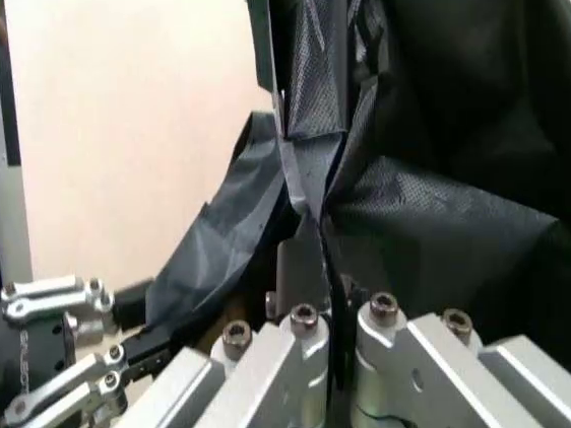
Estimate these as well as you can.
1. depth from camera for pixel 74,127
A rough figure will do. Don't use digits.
Five hundred ten millimetres.
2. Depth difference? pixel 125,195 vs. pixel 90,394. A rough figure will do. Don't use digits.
Three hundred four millimetres.
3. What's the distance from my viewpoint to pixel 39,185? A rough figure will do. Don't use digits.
Five hundred fifty-one millimetres.
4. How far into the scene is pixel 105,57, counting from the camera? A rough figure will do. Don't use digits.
Four hundred seventy-five millimetres.
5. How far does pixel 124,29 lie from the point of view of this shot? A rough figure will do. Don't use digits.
Four hundred fifty-nine millimetres.
